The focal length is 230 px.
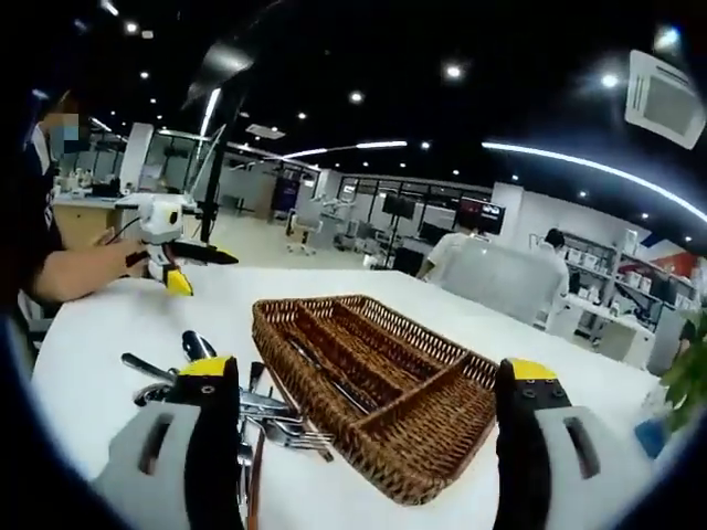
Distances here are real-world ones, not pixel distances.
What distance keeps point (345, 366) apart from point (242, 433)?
16.7 centimetres

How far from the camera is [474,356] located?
1.059ft

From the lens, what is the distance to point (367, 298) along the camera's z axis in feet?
1.632

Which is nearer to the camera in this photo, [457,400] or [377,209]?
[457,400]

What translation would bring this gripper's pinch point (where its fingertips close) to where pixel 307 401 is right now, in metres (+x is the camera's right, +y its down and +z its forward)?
(-0.072, 0.096, 0.076)

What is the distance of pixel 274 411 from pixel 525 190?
206.30 inches

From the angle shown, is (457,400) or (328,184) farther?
(328,184)

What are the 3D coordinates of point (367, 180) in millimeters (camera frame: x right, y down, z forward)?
(33, -1889, 5616)

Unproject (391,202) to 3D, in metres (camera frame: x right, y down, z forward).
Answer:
(0.480, -1.010, 4.299)

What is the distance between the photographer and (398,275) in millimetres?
1015

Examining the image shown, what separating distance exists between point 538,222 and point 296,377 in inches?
191.16

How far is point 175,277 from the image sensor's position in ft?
0.745

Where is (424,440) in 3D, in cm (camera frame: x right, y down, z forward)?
(6.4, 20.1, 19.1)

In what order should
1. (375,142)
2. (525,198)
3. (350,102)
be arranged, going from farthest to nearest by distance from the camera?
(375,142) → (525,198) → (350,102)

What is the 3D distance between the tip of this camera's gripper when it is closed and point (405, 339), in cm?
31.5

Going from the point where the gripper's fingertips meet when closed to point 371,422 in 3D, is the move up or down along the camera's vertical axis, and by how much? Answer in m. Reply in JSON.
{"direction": "down", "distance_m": 0.099}

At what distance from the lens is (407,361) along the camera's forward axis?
322 millimetres

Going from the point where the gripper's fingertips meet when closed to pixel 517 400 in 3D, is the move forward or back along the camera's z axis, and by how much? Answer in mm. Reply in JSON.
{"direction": "back", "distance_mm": 59}

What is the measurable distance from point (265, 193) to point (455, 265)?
17.893 feet

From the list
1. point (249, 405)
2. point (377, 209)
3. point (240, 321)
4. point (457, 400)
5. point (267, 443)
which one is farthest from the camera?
point (377, 209)

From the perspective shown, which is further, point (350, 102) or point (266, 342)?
point (350, 102)

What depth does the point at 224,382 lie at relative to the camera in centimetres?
7.3

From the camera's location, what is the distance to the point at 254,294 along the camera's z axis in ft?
1.560

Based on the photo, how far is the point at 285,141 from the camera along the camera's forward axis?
16.834 ft

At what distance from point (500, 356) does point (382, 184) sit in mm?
5588

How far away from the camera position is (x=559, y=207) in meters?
3.303

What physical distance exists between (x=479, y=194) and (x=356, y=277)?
16.527 feet
